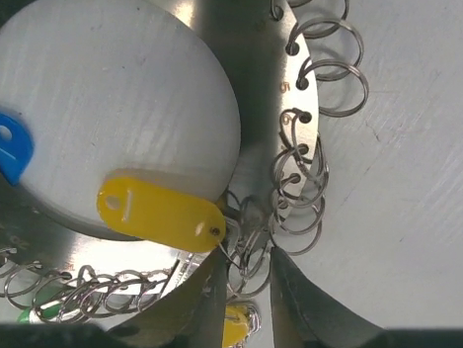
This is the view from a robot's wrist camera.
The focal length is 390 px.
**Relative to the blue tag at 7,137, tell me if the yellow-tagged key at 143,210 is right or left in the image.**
right

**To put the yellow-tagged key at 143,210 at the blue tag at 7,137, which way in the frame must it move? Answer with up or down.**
up

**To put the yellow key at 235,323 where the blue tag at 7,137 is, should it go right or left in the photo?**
left

